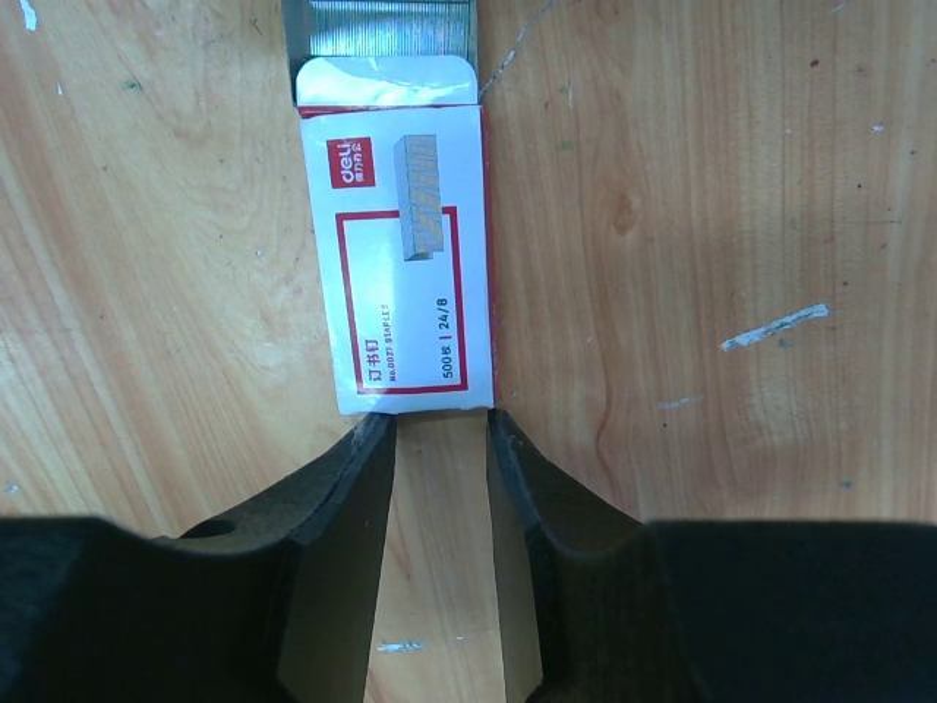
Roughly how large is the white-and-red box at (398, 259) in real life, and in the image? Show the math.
Physical size ≈ 7.7 cm
Opposite edges: (386, 59), (408, 410)
Size in the image = √((408 - 386)² + (410 - 59)²) = 352 px
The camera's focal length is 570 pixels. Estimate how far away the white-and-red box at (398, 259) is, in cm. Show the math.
Depth = focal length × physical size / size in the image = 570 × 7.7 / 352 = 12.5 cm
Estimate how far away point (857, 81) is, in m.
0.122
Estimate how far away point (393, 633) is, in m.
0.176
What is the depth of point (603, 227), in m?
0.134
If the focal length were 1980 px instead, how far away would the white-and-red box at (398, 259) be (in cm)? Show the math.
Depth = focal length × physical size / size in the image = 1980 × 7.7 / 352 = 43.3 cm
